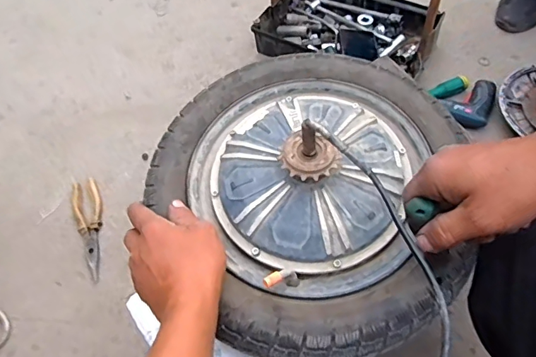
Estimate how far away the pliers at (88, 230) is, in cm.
86.1
